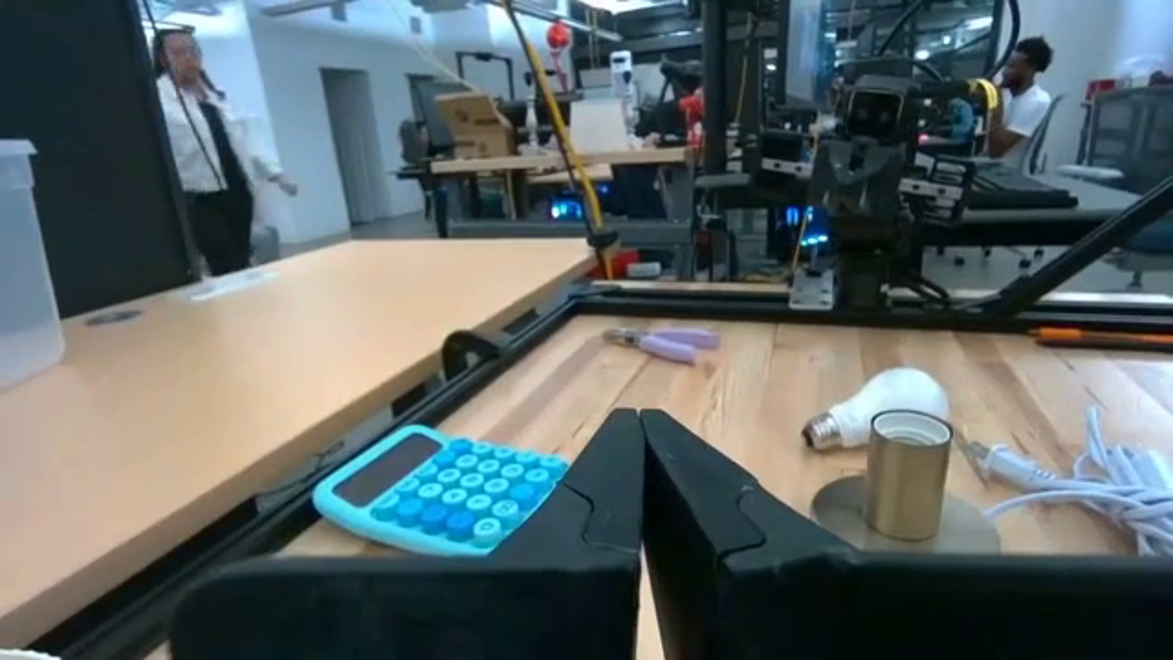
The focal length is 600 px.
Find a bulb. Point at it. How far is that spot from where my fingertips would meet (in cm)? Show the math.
Where the fingertips would meet: at (646, 438), depth ≈ 11.0 cm
Bulb: at (902, 387), depth ≈ 44.1 cm
Ahead = object depth - fingertip depth = 44.1 - 11.0 = 33.1 cm
Right of the fingertips ≈ 22.2 cm
Down from the fingertips ≈ 2.0 cm
Distance = sqrt(ahead^2 + right^2 + down^2) = sqrt(33.1^2 + 22.2^2 + 2.0^2) = 39.9 cm
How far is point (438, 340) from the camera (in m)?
0.74
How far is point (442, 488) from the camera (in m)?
0.39
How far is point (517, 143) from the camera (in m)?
2.92
